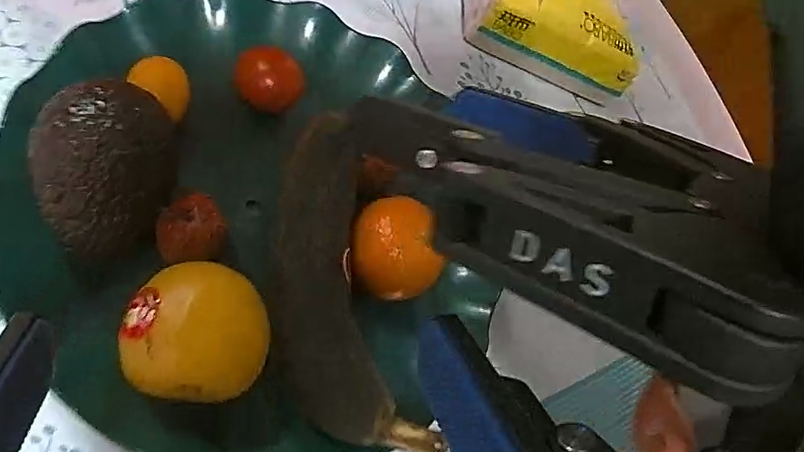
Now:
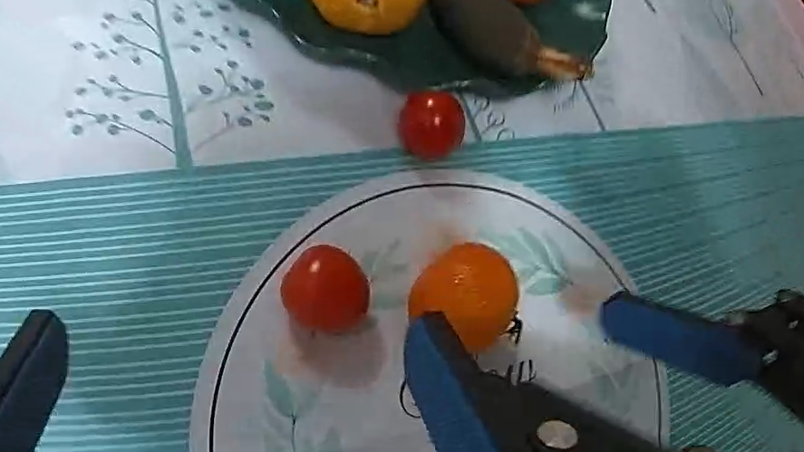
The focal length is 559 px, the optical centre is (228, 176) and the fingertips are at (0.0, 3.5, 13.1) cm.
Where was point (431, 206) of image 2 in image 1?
out of view
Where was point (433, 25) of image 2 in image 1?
[275, 376]
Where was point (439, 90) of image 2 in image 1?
out of view
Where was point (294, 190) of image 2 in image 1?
out of view
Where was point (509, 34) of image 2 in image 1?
[361, 413]
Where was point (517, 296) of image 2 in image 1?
out of view
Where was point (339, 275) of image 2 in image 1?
out of view
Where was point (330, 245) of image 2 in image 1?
out of view
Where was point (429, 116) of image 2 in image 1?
out of view
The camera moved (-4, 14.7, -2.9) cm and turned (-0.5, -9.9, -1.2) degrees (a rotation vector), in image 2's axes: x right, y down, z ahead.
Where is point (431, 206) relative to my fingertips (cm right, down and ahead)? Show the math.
Match in image 1: out of view, so can't triangulate
Depth: about 21.2 cm
Right of the camera: about 8.1 cm
Down from the camera: about 1.2 cm
From the fingertips = (right, down, depth) - fingertips = (8.1, 1.2, 21.2) - (0.0, 3.5, 13.1) = (8.1, -2.3, 8.1) cm
Between the fingers? no
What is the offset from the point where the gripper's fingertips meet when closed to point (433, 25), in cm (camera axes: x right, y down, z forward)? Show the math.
Match in image 1: (275, 376)
Lens distortion: large, but it has little effect on this depth
With the camera's turn undone = (275, 376) rotated by (0.5, 9.9, 1.2) degrees = (370, 378)
Disparity in y = 378 - 25 = 353 px
Pixels from centre = 378 - 176 = 202 px
Depth = (focal length * move down - pixels from centre * move ahead) / disparity = (559 * 14.7 - 202 * (-2.9)) / 353 = (8217.3 - (-585.8)) / 353 = 8803.1 / 353 = 24.9 cm
Right of the camera: about 9.9 cm
Down from the camera: about -7.3 cm
From the fingertips = (right, down, depth) - fingertips = (9.9, -7.3, 24.9) - (0.0, 3.5, 13.1) = (9.9, -10.8, 11.8) cm
Between the fingers? no
